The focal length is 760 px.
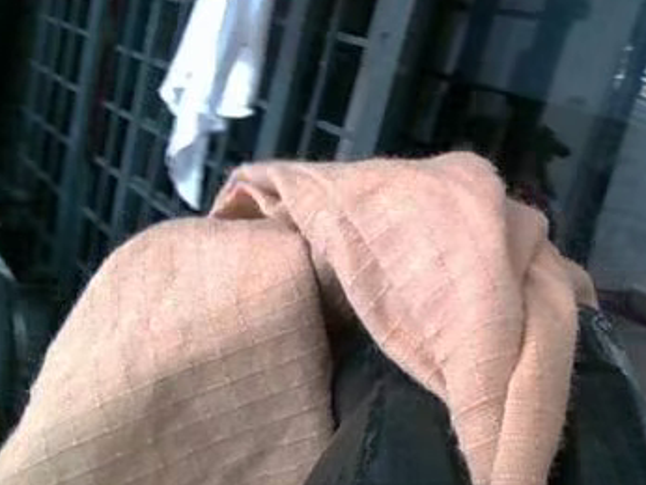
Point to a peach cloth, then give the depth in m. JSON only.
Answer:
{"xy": [176, 429], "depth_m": 0.084}

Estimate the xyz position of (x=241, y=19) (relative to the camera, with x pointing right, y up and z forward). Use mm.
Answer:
(-120, 340, 1203)

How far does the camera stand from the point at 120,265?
0.098 meters

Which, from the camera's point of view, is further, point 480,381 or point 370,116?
point 370,116

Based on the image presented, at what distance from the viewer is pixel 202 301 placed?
0.284 feet

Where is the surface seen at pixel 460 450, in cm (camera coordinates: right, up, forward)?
(1.1, -1.7, 6.2)

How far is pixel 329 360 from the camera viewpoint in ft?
0.274

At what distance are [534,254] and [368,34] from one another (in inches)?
40.19

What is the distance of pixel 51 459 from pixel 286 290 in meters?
0.031

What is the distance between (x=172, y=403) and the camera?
83 mm

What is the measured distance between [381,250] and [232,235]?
0.074 feet

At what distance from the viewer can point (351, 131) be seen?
3.491ft

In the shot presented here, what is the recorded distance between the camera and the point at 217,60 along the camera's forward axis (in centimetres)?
122.5

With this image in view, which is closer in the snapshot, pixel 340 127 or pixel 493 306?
pixel 493 306

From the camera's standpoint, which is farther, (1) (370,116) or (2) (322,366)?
(1) (370,116)

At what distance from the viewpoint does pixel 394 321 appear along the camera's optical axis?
0.073 metres

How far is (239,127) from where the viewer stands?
1.290m
